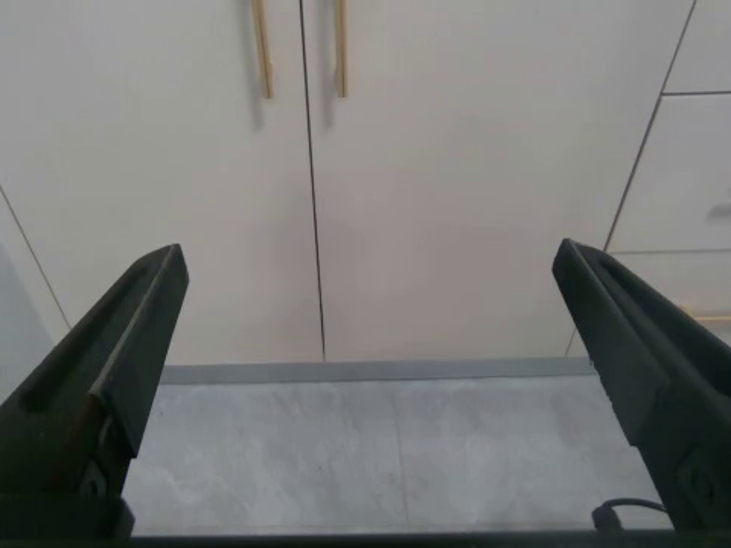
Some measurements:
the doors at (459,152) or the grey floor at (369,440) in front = doors
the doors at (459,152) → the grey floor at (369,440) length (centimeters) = 51.6
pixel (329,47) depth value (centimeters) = 52.5
